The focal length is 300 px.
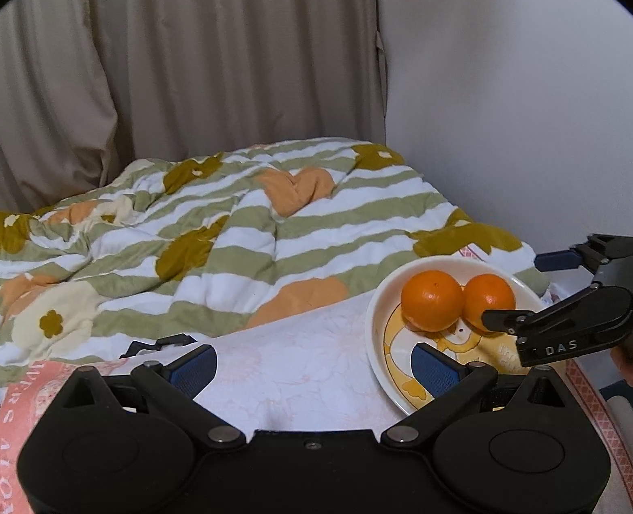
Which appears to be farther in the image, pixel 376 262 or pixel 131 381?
pixel 376 262

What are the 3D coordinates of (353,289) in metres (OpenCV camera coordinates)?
(0.061, 0.055, 0.503)

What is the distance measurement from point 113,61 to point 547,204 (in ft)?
4.88

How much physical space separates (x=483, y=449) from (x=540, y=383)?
49 mm

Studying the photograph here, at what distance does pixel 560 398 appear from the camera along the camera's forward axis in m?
0.06

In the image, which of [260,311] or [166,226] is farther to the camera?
[166,226]

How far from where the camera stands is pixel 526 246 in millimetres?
497

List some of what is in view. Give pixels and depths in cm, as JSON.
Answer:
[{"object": "plate", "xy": [377, 349], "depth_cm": 23.4}, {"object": "striped floral quilt", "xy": [233, 239], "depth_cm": 61.3}]

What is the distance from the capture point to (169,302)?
1.818 ft

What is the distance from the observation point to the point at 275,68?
106.2 centimetres

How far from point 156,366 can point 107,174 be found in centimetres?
126.0

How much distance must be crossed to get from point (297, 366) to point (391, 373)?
0.08m

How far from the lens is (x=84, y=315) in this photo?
20.25 inches

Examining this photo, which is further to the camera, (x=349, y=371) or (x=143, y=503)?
(x=349, y=371)

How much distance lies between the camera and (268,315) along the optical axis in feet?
1.64

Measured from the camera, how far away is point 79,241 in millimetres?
668

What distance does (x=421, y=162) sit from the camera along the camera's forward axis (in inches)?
42.64

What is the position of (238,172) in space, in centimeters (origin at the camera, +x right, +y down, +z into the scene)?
(-24.9, -27.4, 92.9)
